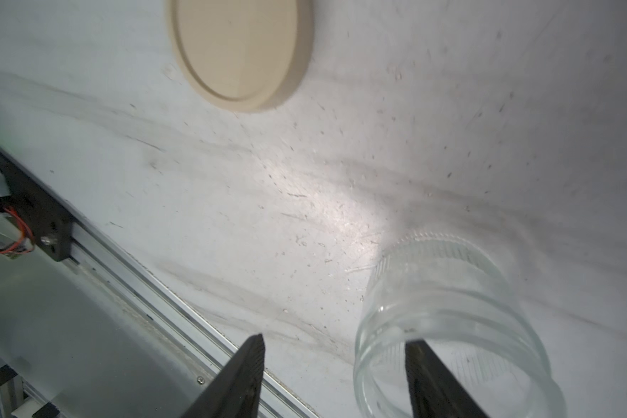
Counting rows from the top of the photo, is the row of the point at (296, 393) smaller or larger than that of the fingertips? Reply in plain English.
The row number is larger for the point at (296, 393).

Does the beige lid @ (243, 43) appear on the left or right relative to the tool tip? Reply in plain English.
Measured against the claw, the beige lid @ (243, 43) lies left.

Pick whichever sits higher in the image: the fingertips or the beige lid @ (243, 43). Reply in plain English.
The beige lid @ (243, 43) is higher in the image.

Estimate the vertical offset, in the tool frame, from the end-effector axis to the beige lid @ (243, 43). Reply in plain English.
From the hand camera's perspective, the beige lid @ (243, 43) is offset from the gripper centerline by 4.2 inches up.

